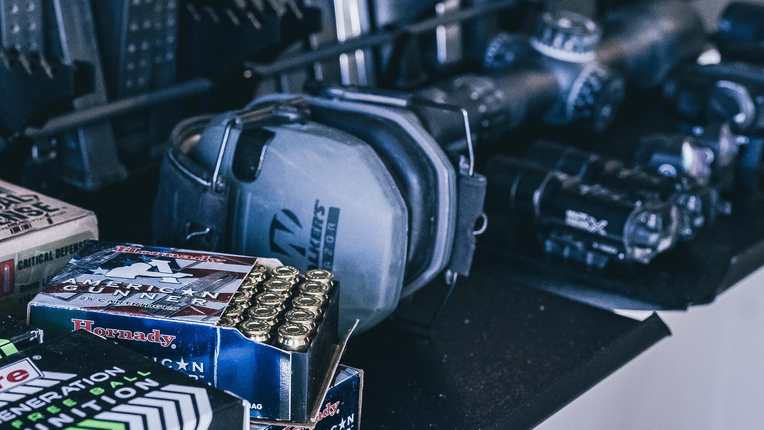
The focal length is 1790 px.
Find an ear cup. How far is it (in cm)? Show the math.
Pixel: (407, 174)
Endpoints: (333, 90), (448, 261)
Apparent size = sqrt((448 - 333)**2 + (261 - 90)**2) = 206 px
Physical size ~ 9.4 cm
Distance = focal length * physical size / apparent size = 1790 * 9.4 / 206 = 81.7 cm
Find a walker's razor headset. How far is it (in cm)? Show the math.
Pixel: (327, 192)
Endpoints: (161, 171), (478, 213)
Apparent size = sqrt((478 - 161)**2 + (213 - 171)**2) = 320 px
Physical size ~ 14.5 cm
Distance = focal length * physical size / apparent size = 1790 * 14.5 / 320 = 81.1 cm
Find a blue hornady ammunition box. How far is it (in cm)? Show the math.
Pixel: (187, 323)
Endpoints: (60, 272), (329, 381)
Apparent size = sqrt((329 - 60)**2 + (381 - 272)**2) = 290 px
Physical size ~ 11.5 cm
Distance = focal length * physical size / apparent size = 1790 * 11.5 / 290 = 71.0 cm
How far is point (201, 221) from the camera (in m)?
0.81
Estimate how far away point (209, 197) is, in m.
0.81
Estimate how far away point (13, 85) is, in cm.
89.3
